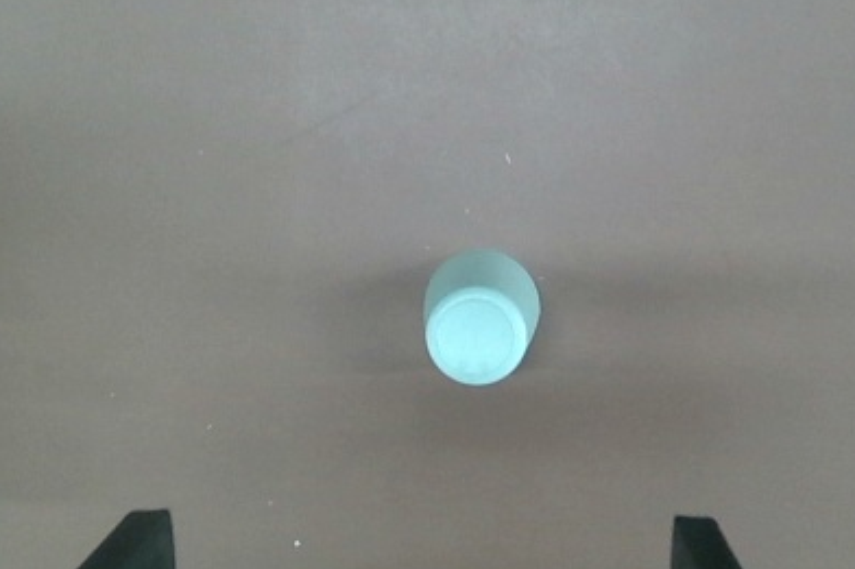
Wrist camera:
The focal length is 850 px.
**Question:** what sideways move puts the gripper in line with the mint cup? No need to be exact.
**Answer:** Right: 1 centimetre.

**Question:** How far is it, along the gripper's heading, from the fingertips to the mint cup? No need to be exact.
**Answer:** 30 centimetres.

